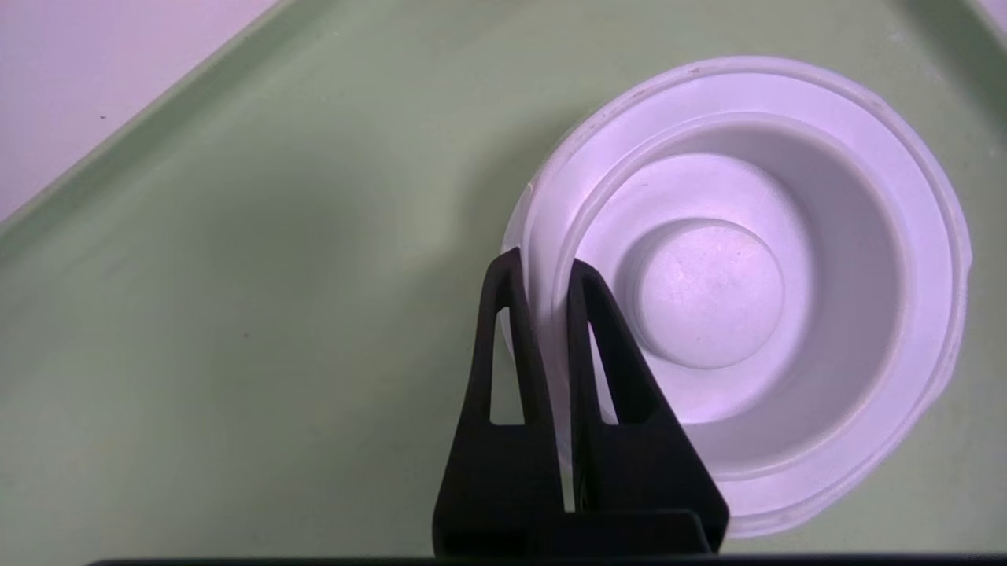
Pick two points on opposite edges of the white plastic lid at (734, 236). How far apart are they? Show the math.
Actual span ~ 13.9 cm
Opposite edges: (687, 65), (812, 516)
Apparent span = sqrt((812 - 687)**2 + (516 - 65)**2) = 468 px
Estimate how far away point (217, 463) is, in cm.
16.7
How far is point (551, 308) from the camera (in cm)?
15.3
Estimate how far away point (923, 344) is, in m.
0.150
